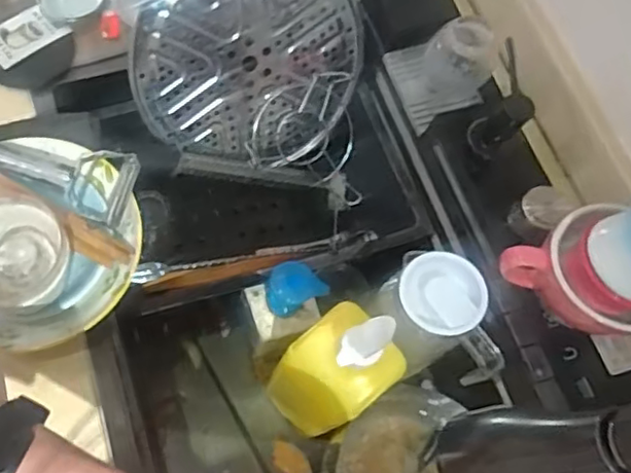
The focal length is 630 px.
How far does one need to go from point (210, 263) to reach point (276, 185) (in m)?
0.131

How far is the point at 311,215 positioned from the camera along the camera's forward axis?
725 mm

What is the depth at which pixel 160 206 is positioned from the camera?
62.4 centimetres

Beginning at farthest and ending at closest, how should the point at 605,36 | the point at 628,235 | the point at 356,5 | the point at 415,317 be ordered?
the point at 356,5, the point at 605,36, the point at 415,317, the point at 628,235

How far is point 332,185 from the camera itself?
742mm

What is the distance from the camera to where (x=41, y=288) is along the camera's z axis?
44.6cm

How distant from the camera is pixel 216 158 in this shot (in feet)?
2.293

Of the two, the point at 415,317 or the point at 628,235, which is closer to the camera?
the point at 628,235

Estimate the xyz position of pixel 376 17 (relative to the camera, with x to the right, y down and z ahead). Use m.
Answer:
(0.064, -0.249, 0.746)

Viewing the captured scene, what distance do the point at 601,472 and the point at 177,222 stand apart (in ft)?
1.616

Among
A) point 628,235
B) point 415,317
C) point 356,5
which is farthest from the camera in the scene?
point 356,5

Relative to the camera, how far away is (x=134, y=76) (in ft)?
2.080

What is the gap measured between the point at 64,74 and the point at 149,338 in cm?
30.2

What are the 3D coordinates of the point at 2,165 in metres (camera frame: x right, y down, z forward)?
(-0.267, -0.062, 0.508)

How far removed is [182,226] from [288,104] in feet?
0.593

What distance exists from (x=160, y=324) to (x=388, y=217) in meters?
0.284

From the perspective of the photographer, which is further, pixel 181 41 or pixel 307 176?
pixel 307 176

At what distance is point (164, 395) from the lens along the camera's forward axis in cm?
68.5

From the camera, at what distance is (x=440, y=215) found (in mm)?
658

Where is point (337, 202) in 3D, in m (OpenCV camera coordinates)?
(0.021, -0.039, 0.730)

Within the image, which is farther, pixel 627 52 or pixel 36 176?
pixel 627 52

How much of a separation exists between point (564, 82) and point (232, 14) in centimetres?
32.7

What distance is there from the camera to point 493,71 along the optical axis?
2.024 ft
